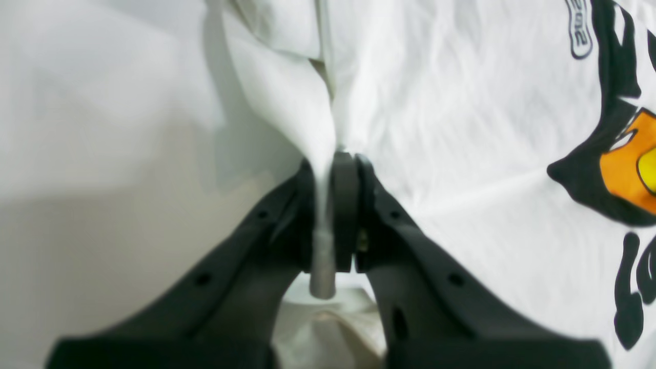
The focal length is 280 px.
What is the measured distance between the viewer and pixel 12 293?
8.7 cm

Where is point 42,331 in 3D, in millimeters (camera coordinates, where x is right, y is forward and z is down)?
(-96, 90, 48)

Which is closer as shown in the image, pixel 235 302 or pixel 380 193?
pixel 235 302

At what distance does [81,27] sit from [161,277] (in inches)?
3.61

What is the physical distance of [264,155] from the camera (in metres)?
0.115

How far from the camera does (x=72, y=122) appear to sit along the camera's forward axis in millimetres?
93

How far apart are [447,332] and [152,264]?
99 mm

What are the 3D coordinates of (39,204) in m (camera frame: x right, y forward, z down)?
(-0.097, 0.090, 0.006)

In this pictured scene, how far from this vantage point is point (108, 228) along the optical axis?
0.096 meters

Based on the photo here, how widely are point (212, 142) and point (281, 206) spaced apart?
0.142 feet

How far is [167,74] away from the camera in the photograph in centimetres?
10.3

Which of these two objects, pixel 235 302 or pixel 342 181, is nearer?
pixel 235 302

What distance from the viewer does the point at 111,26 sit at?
0.320 feet

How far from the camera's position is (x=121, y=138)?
98mm

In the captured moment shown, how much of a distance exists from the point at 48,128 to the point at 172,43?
0.166ft

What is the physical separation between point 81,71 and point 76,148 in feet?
0.088

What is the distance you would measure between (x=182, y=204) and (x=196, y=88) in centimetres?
4.4

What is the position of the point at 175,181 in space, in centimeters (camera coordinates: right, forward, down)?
(-5.9, 10.3, -0.2)

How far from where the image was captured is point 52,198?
91 millimetres

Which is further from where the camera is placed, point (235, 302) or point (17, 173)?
point (17, 173)

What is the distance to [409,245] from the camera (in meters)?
0.073
